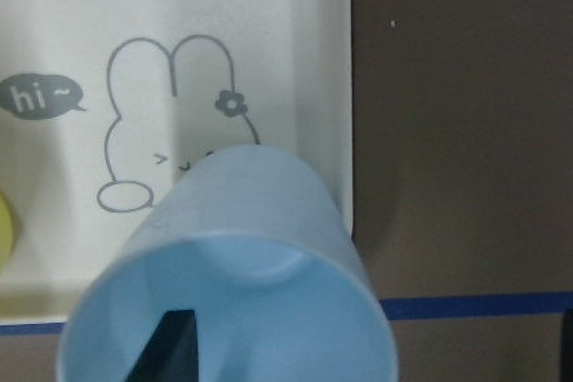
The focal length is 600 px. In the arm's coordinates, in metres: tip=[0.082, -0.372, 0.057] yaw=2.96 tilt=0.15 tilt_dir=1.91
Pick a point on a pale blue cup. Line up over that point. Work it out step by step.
Pale blue cup: pixel (307, 349)
Going straight down, the gripper lands at: (385, 321)
Gap right in the image ≈ -0.021 m
Gap up in the image ≈ -0.020 m
Image right, in the arm's axes = (cos(yaw), sin(yaw)) = (cos(2.96), sin(2.96)) = (-0.984, 0.181)
Image up, in the arm's axes = (-sin(yaw), cos(yaw)) = (-0.181, -0.984)
Move = gap right · image right + gap up · image up = -0.021 · (-0.984, 0.181) + (-0.020) · (-0.181, -0.984) = (0.024, 0.016) m
New position = tip + move = (0.082, -0.372) + (0.024, 0.016) = (0.106, -0.356) m
Distance to move = √(0.024² + 0.016²) = 0.029 m
Lined up before moving (within 0.02 m)? 0.029 ≥ 0.02, so no
